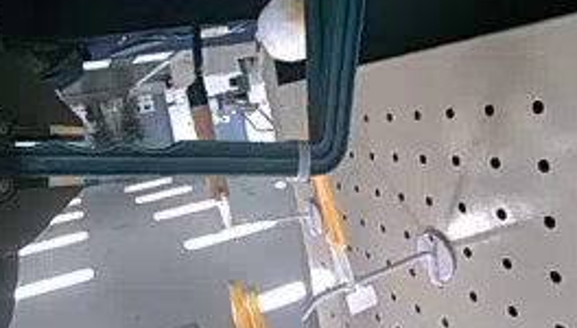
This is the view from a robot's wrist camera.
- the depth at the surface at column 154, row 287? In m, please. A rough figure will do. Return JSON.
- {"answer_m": 3.7}
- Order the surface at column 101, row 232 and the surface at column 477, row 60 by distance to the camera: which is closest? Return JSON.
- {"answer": "surface at column 477, row 60"}
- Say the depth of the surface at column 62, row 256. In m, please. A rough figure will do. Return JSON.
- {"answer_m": 3.8}
